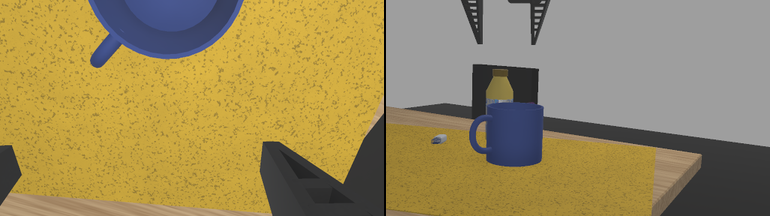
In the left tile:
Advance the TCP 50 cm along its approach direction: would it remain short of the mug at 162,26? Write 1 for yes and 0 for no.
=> 0
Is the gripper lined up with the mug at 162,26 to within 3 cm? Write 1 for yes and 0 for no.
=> 1
